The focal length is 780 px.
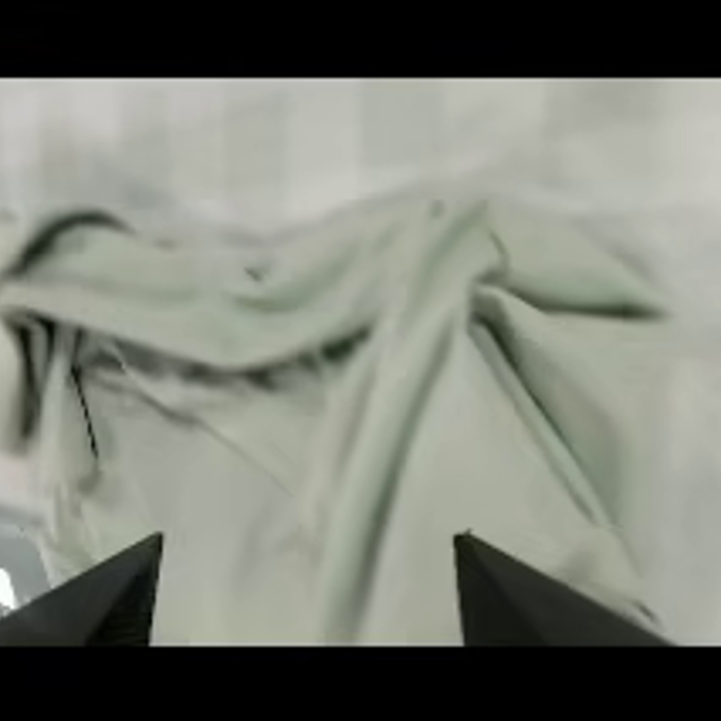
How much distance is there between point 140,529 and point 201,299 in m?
0.142

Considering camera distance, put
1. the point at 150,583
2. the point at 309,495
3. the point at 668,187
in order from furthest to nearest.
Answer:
the point at 309,495, the point at 668,187, the point at 150,583

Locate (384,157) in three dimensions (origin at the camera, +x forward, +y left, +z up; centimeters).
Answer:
(31.7, -0.9, 8.1)

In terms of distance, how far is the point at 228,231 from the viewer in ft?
1.229

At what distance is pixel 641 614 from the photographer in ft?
0.933

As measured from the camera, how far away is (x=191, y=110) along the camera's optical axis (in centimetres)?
37.6

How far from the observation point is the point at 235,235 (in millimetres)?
372

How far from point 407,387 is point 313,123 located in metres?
0.120

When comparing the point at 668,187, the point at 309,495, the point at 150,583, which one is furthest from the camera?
the point at 309,495

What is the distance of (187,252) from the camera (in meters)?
0.387

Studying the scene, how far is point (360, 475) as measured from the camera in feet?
1.084

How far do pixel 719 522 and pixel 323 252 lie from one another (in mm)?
185

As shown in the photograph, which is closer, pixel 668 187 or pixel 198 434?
pixel 668 187

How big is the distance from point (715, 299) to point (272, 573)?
23.3 cm

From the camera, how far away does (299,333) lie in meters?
0.350

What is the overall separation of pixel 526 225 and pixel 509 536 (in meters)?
0.120

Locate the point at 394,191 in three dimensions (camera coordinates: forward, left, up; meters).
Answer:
(0.318, -0.013, 0.068)

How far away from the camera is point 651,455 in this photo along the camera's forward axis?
27.7cm

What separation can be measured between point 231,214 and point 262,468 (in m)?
0.124

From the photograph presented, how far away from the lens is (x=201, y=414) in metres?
0.392

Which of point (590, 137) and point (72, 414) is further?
point (72, 414)

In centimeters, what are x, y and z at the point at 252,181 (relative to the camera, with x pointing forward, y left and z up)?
(36.0, 5.0, 8.3)

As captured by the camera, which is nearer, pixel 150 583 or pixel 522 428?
pixel 150 583
